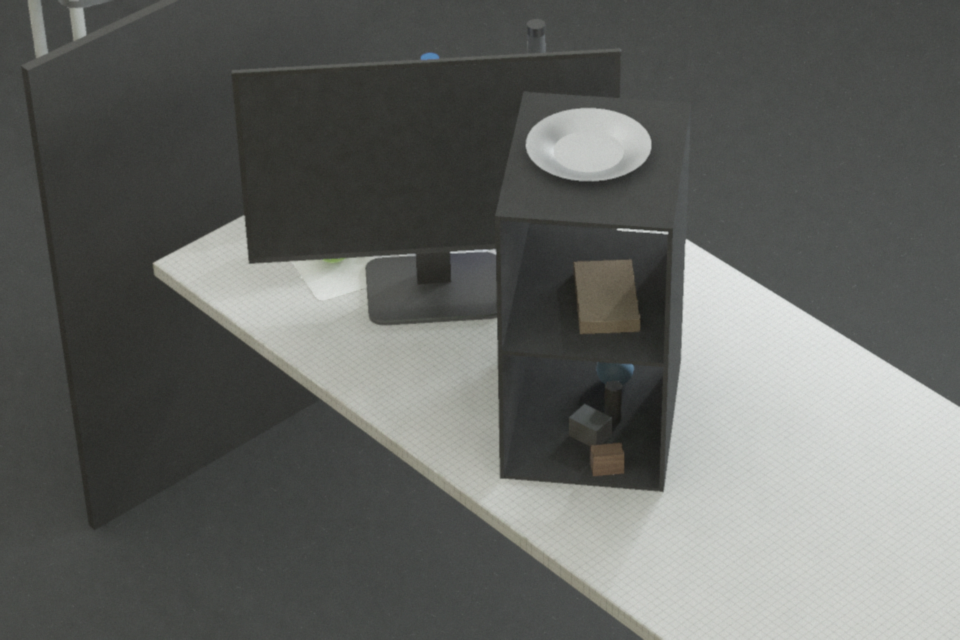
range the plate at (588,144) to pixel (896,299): 1.93 meters.
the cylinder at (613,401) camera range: 4.10 meters.
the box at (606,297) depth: 3.95 meters.
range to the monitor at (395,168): 4.24 meters.
